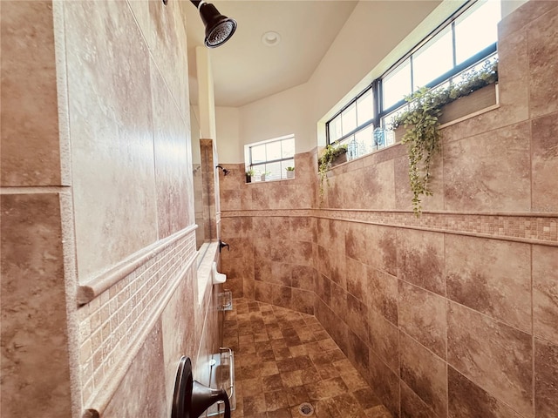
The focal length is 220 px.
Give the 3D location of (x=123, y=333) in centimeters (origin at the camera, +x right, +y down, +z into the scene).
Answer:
(-24, 19, 33)

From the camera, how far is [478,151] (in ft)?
3.43

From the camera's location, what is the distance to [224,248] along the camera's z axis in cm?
350

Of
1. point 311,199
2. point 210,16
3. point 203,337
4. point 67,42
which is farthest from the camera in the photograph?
point 311,199

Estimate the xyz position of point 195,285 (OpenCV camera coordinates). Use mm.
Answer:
(-377, 345, 980)

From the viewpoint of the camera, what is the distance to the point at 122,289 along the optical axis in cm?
34

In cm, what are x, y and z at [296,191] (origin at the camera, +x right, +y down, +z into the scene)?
(25, -26, 312)

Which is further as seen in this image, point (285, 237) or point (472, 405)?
point (285, 237)

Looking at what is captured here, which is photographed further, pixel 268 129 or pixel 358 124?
pixel 268 129

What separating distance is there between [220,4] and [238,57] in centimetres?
62

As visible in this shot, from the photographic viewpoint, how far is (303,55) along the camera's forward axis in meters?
2.43

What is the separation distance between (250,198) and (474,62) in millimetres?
2819

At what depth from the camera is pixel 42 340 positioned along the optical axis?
0.21 meters

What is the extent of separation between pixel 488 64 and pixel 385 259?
124 centimetres

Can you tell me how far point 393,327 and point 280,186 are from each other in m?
2.20

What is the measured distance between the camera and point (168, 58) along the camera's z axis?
67 centimetres

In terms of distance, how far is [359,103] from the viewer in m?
2.20

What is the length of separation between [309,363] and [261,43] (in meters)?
3.26

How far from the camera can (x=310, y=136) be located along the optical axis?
2.94m

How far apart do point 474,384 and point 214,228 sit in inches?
93.4

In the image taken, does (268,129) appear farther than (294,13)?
Yes

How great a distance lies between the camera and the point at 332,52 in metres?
2.28

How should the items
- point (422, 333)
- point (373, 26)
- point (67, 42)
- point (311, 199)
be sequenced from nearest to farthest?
point (67, 42) → point (422, 333) → point (373, 26) → point (311, 199)
